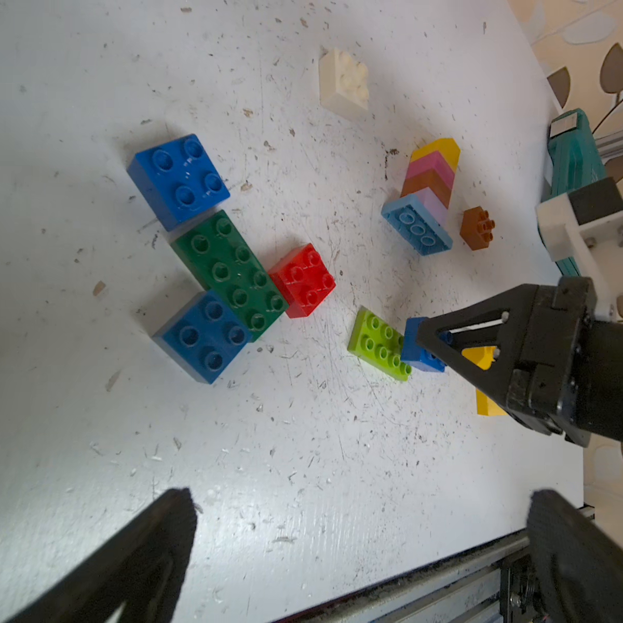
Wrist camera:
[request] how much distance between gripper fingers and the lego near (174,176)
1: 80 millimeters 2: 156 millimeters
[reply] 2
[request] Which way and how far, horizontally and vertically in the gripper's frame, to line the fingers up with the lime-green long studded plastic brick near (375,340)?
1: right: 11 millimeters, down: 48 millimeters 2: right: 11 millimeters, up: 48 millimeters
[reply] 1
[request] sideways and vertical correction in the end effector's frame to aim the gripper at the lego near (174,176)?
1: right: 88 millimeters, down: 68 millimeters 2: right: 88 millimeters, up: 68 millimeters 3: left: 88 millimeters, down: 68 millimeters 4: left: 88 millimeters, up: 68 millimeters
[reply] 4
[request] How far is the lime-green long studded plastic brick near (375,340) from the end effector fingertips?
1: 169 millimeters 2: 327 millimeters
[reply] 1
